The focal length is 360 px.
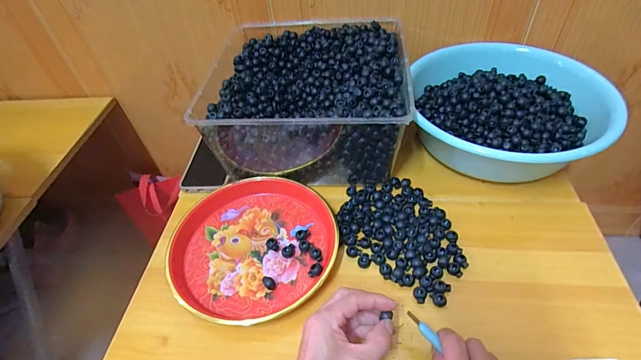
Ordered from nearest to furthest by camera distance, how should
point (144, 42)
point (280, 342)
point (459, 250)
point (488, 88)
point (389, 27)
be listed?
1. point (280, 342)
2. point (459, 250)
3. point (488, 88)
4. point (389, 27)
5. point (144, 42)

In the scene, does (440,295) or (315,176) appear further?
(315,176)

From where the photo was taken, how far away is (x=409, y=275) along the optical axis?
0.434 meters

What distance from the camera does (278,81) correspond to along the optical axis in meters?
0.593

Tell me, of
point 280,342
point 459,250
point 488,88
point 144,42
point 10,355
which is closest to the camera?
point 280,342

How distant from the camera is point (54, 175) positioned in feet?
1.991

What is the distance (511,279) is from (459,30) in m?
0.402

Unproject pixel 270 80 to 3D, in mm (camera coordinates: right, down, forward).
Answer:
(-82, -163, 586)

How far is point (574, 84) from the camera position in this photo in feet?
1.757

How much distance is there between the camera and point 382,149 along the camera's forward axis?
1.563ft

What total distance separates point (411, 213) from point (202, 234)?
0.292 metres

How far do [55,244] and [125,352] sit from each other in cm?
67.3

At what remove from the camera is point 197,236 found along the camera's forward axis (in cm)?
49.7

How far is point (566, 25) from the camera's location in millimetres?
566

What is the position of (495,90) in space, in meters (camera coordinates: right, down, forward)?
(0.256, -0.131, 0.523)

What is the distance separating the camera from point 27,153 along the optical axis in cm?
67.1

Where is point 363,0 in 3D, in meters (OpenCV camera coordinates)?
(0.068, -0.287, 0.571)

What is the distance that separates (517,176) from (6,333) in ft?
3.412

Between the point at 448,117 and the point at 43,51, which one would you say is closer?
the point at 448,117

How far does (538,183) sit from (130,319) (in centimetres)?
57.6

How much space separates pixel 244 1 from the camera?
587mm

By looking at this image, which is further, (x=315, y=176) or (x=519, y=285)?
(x=315, y=176)

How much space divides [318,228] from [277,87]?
247mm
